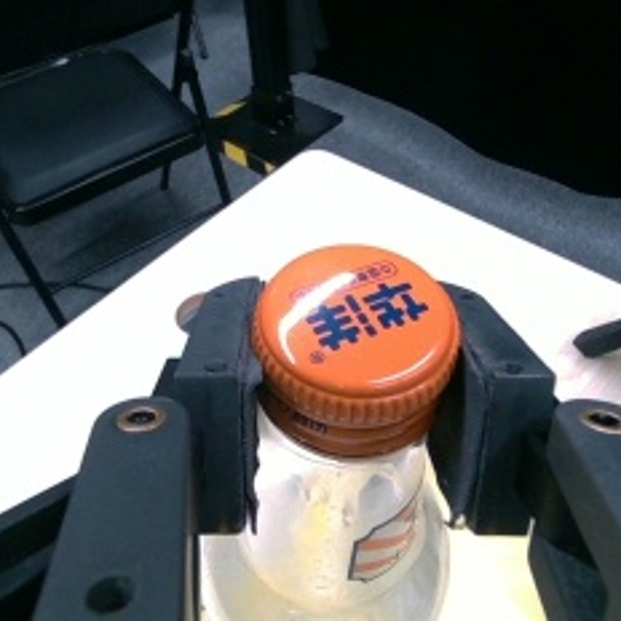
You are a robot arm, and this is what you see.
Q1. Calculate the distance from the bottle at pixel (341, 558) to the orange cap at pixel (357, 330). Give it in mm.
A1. Around 41 mm.

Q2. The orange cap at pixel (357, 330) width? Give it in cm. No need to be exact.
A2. Around 3 cm.

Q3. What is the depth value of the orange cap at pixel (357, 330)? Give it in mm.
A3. Around 84 mm.

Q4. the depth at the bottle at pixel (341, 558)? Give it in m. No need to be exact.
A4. Around 0.10 m.

